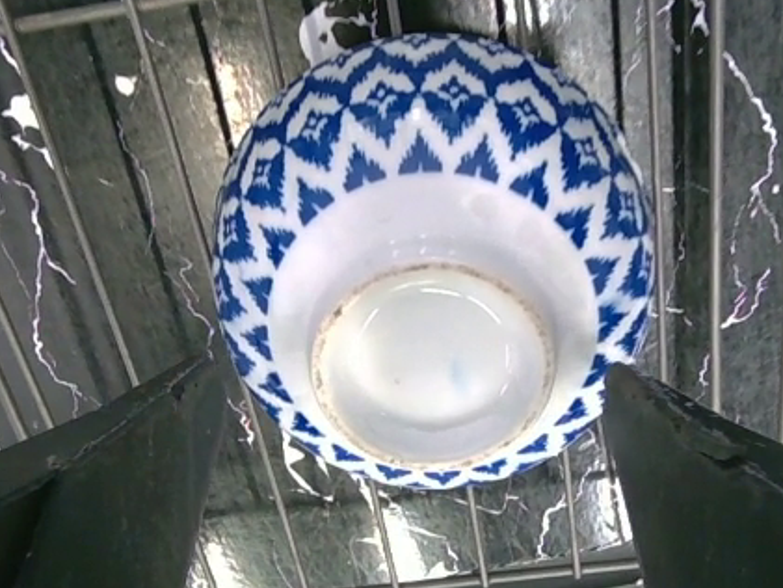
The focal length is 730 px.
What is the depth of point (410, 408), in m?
0.14
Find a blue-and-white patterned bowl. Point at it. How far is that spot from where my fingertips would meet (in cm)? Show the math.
Where the fingertips would meet: pixel (417, 378), depth ~ 14.9 cm
Blue-and-white patterned bowl: pixel (434, 268), depth ~ 13.5 cm
Ahead = object depth - fingertip depth = 13.5 - 14.9 = -1.4 cm
Right of the fingertips ~ 0.3 cm
Down from the fingertips ~ -2.2 cm
Total distance = sqrt(ahead**2 + right**2 + down**2) = sqrt((-1.4)**2 + 0.3**2 + (-2.2)**2) = 2.6 cm
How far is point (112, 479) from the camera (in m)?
0.10
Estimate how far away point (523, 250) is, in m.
0.14
